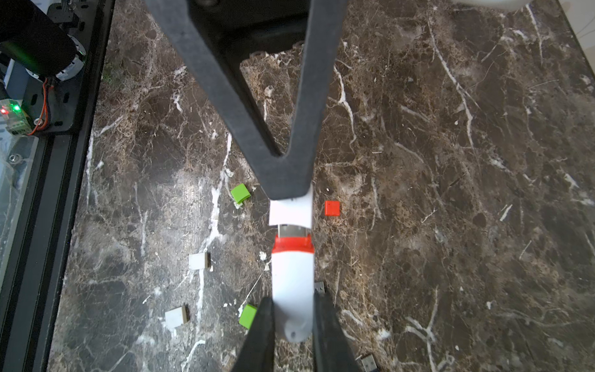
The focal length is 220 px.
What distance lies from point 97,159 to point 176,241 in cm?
14.7

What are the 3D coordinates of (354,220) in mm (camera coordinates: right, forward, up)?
(67, 258, -38)

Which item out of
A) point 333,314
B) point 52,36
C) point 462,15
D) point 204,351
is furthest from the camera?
point 462,15

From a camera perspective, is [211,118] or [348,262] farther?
[211,118]

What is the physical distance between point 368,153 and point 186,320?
27.3 cm

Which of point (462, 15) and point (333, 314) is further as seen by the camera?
point (462, 15)

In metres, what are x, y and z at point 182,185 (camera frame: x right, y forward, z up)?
(-0.141, 0.264, 0.001)

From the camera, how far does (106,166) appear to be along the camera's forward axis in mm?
267

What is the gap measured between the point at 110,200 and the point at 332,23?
311 millimetres

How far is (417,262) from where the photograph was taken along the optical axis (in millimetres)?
248

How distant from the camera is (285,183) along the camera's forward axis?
0.079 metres

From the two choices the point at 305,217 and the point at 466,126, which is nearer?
the point at 305,217

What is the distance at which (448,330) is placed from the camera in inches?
9.13

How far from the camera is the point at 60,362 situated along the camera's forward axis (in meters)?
0.218

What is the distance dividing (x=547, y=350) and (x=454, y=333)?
0.097m

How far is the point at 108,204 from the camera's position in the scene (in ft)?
0.841

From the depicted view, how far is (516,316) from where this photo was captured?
237mm

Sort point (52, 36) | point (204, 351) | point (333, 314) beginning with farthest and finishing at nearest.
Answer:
point (52, 36)
point (204, 351)
point (333, 314)

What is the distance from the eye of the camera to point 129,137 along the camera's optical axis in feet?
0.910

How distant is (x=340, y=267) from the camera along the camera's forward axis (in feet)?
0.803

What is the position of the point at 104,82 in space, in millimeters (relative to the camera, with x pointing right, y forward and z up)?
(-269, 296, 134)

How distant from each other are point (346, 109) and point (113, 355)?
1.210ft

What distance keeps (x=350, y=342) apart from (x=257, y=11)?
0.875ft
